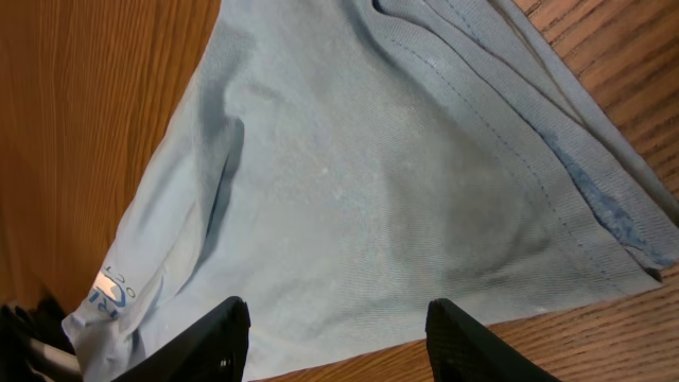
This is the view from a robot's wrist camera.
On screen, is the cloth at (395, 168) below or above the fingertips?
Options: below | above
above

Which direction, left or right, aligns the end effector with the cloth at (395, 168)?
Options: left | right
right

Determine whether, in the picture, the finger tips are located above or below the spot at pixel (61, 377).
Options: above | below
above

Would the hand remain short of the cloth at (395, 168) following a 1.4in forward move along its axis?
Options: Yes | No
Yes

